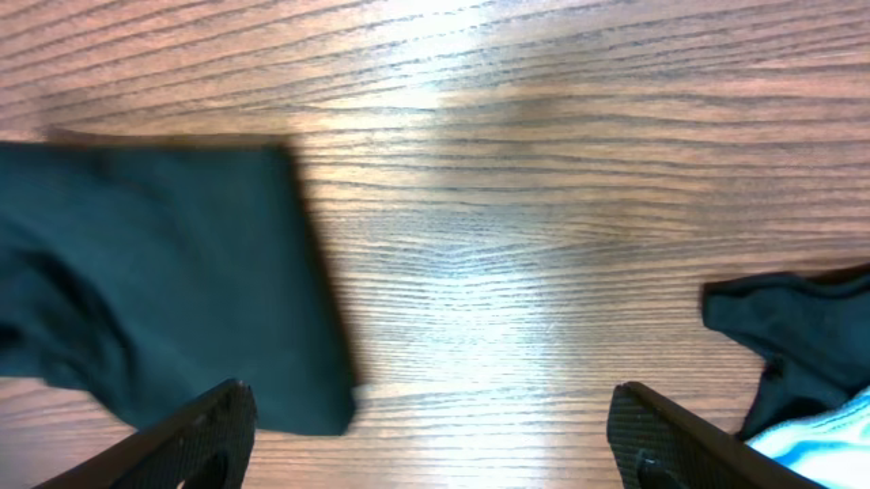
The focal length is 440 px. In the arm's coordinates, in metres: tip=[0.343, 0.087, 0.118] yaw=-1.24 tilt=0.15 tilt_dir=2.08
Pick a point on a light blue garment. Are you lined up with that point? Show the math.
Light blue garment: at (820, 443)
Where the gripper would land: (471, 200)
Error right in the image ≈ 0.181 m
Error up in the image ≈ -0.114 m
Image right, in the arm's axes = (cos(yaw), sin(yaw)) = (cos(-1.24), sin(-1.24)) = (0.325, -0.946)
Image up, in the arm's axes = (-sin(yaw), cos(yaw)) = (0.946, 0.325)
Move = error right * image right + error up * image up = 0.181 * (0.325, -0.946) + (-0.114) * (0.946, 0.325) = (-0.049, -0.208) m
Goal = tip + move = (0.343, 0.087) + (-0.049, -0.208) = (0.294, -0.121) m
Distance to move = sqrt((-0.049)^2 + (-0.208)^2) = 0.214 m
Lined up (within 0.02 m)? 0.214 >= 0.02, so no
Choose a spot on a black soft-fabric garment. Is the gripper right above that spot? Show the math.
Black soft-fabric garment: at (795, 318)
Where the gripper would land: (471, 200)
Error right in the image ≈ 0.148 m
Error up in the image ≈ -0.043 m
Image right, in the arm's axes = (cos(yaw), sin(yaw)) = (cos(-1.24), sin(-1.24)) = (0.325, -0.946)
Image up, in the arm's axes = (-sin(yaw), cos(yaw)) = (0.946, 0.325)
Move = error right * image right + error up * image up = 0.148 * (0.325, -0.946) + (-0.043) * (0.946, 0.325) = (0.007, -0.154) m
Goal = tip + move = (0.343, 0.087) + (0.007, -0.154) = (0.350, -0.067) m
Distance to move = sqrt(0.007^2 + (-0.154)^2) = 0.154 m
Lined up (within 0.02 m)? 0.154 >= 0.02, so no
